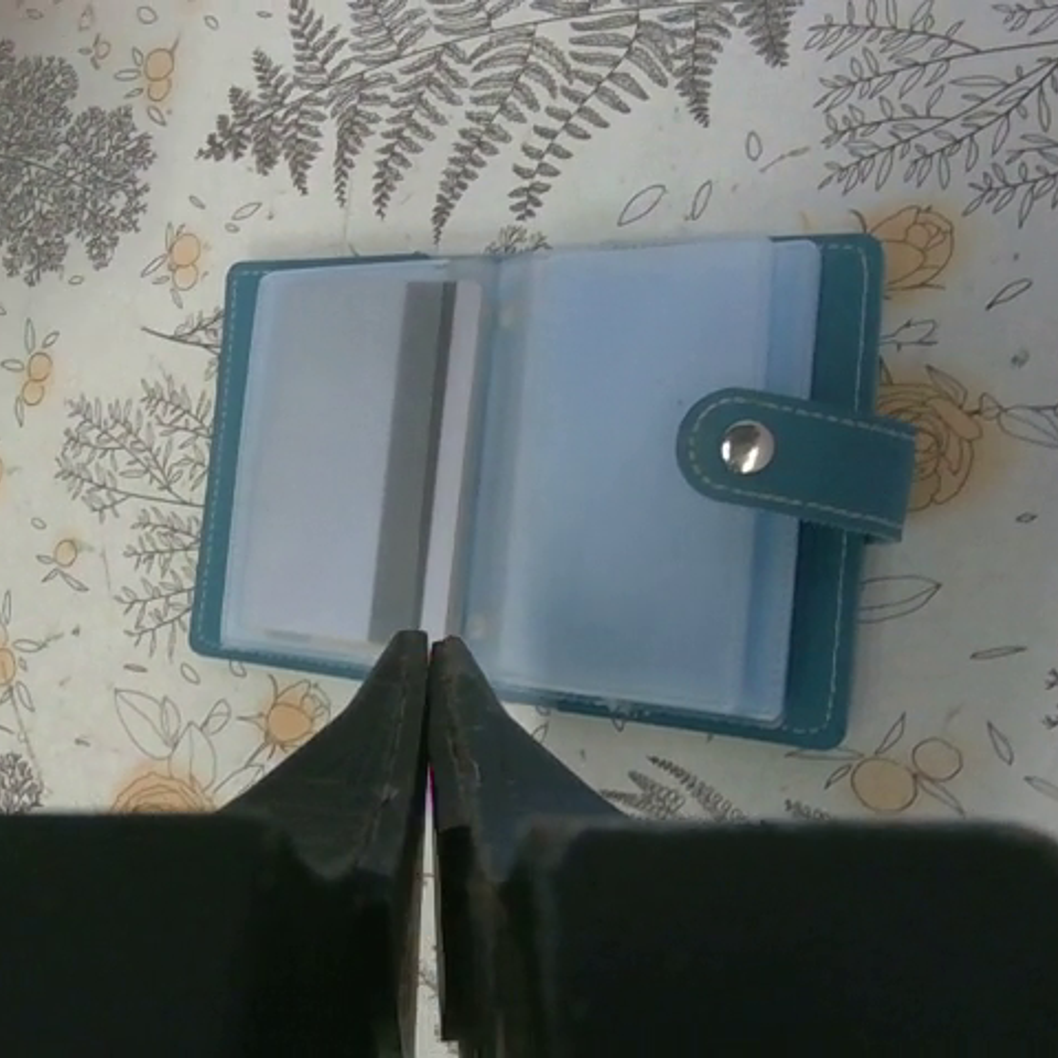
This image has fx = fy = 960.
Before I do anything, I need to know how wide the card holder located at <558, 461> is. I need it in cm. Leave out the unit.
9.7
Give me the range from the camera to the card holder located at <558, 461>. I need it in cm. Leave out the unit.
20.5
